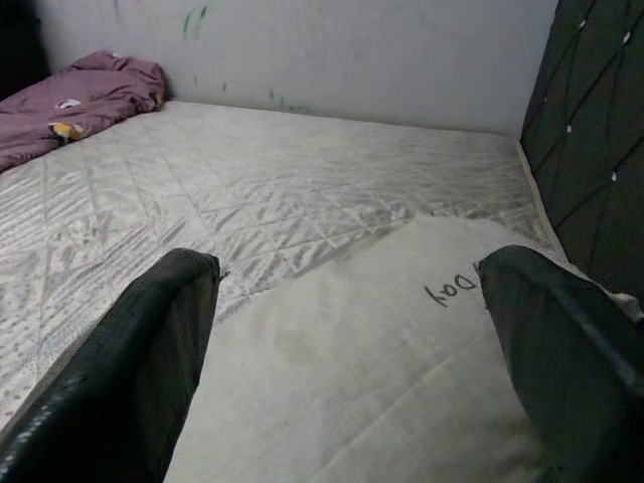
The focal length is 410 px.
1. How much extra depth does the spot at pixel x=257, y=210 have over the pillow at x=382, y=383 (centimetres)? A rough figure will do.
53 cm
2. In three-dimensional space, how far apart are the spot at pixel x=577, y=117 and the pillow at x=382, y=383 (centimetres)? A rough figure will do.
72 cm
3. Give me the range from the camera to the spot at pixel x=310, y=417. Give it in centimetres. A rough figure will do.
30 cm
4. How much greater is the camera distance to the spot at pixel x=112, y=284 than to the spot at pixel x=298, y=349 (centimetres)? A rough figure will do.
31 cm
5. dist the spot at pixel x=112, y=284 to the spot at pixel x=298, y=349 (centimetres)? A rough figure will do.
44 cm
